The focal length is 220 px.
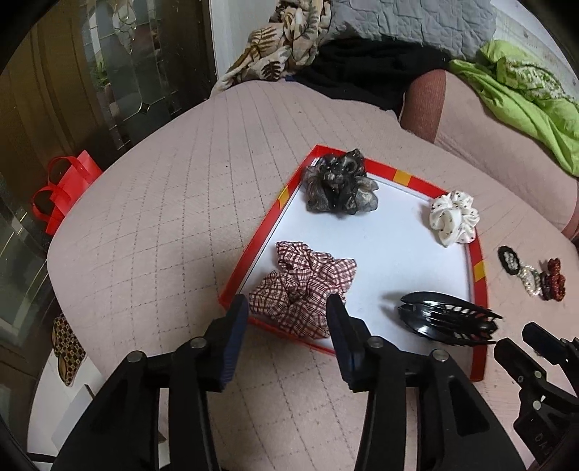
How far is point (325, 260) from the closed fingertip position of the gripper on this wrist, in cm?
7.7

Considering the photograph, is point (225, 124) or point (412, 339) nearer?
point (412, 339)

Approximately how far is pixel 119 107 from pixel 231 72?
438 millimetres

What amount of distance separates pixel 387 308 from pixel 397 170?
205 millimetres

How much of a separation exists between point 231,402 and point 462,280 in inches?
11.30

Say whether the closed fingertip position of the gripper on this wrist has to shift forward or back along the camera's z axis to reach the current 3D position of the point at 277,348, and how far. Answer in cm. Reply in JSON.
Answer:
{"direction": "forward", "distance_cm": 4.4}

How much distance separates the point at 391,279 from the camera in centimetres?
21.3

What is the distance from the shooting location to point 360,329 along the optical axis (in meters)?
0.085

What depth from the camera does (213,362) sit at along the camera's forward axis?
0.069 m

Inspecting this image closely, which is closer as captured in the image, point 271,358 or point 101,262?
point 271,358

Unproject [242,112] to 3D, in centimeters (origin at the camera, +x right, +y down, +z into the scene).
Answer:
(-10.9, -30.5, 45.4)

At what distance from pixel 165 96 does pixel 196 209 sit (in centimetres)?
80.7

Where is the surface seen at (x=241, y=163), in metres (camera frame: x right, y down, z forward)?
(-0.074, -0.124, 0.332)

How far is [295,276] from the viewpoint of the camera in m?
0.179

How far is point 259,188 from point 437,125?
0.508 meters

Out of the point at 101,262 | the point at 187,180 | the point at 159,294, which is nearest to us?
the point at 159,294

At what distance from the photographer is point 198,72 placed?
2.434ft

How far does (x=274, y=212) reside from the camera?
237 millimetres

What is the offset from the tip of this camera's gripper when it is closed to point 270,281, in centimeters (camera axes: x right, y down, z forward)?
(-1.5, -0.3, 4.9)

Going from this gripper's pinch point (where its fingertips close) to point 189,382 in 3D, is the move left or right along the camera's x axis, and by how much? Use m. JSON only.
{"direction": "left", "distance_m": 0.031}

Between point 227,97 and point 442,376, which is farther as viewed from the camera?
point 227,97

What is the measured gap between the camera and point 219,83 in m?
0.588

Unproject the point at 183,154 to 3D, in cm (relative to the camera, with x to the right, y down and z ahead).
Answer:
(-19.3, -16.1, 35.6)

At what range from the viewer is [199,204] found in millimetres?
276

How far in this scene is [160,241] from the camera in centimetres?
24.0

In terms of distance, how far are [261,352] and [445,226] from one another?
0.827ft

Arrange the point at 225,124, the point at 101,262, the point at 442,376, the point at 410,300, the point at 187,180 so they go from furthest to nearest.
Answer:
1. the point at 225,124
2. the point at 187,180
3. the point at 101,262
4. the point at 410,300
5. the point at 442,376
